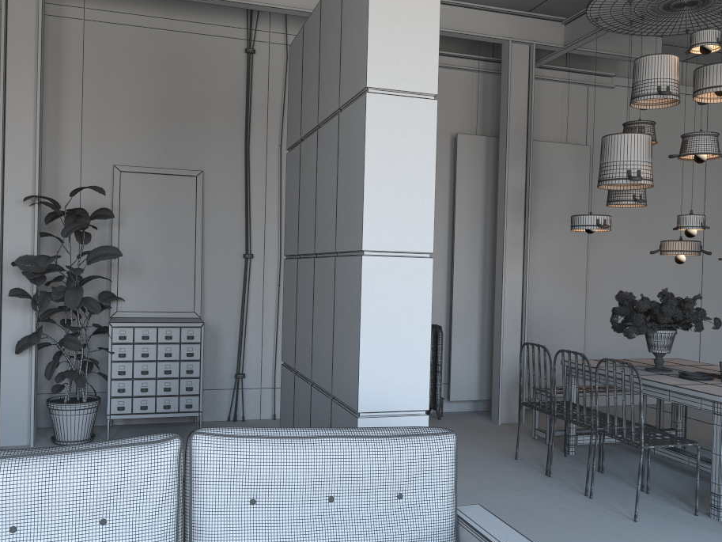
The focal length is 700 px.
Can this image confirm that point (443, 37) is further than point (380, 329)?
Yes

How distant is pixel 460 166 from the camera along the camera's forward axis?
747 centimetres

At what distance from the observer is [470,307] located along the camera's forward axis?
7515 mm

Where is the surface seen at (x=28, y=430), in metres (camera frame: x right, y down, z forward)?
(-2.75, 1.32, 5.80)

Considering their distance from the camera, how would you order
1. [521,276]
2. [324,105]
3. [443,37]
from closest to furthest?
[324,105] → [521,276] → [443,37]

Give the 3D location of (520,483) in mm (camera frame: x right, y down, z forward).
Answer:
(1166, 1547, 5093)

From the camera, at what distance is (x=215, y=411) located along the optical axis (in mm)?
6891

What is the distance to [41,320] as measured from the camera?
5779 millimetres

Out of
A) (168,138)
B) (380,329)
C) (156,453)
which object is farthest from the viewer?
(168,138)

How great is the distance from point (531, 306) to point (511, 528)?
539 cm

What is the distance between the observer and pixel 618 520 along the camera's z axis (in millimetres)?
4361

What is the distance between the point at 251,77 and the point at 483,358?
3.78 m

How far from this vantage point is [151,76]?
669 centimetres

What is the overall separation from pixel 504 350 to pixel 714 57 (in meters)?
4.92

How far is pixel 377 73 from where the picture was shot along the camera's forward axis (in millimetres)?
3551

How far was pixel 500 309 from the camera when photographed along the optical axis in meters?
7.06

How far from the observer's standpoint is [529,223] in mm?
7133

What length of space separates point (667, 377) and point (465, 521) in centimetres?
312

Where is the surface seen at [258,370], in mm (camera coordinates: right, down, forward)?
(-1029, 998, 7011)

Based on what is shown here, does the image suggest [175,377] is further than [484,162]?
No

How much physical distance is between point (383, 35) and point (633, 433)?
114 inches

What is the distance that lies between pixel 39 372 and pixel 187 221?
1.91 meters
